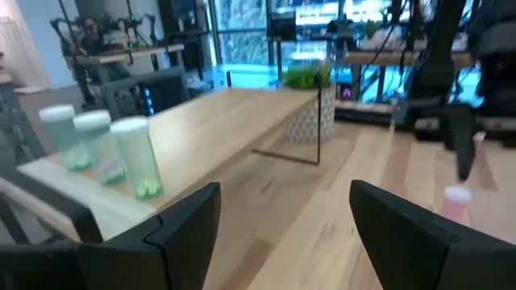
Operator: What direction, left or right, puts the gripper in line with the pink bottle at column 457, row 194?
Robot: right
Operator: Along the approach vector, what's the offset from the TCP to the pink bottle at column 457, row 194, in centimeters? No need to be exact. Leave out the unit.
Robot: 19
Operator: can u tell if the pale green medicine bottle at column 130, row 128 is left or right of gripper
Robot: left
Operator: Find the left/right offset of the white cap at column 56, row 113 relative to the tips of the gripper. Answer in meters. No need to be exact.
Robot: left by 0.20
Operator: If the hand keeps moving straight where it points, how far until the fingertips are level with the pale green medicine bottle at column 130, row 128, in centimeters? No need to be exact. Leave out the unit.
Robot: 9
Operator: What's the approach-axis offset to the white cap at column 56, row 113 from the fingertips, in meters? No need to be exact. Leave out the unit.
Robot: 0.14
